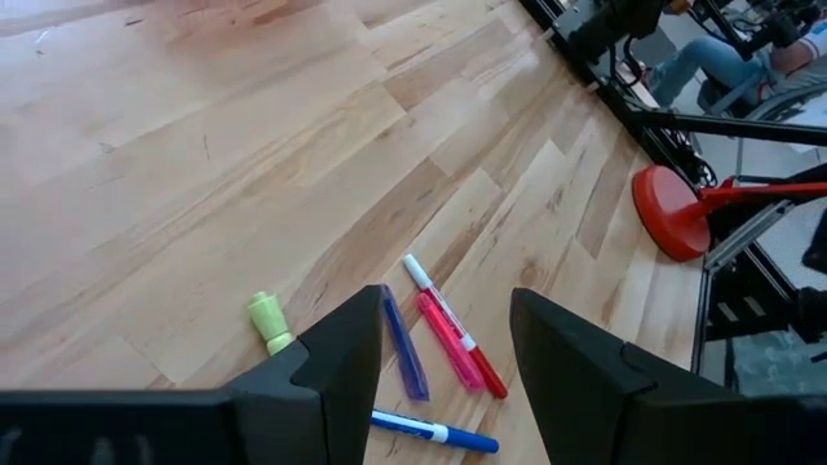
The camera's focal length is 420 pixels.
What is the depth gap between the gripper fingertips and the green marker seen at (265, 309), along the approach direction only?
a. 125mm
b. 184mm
a
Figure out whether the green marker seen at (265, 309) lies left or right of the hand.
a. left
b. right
a
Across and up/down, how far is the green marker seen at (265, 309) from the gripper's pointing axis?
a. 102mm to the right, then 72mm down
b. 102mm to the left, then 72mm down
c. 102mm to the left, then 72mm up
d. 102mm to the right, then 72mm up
b
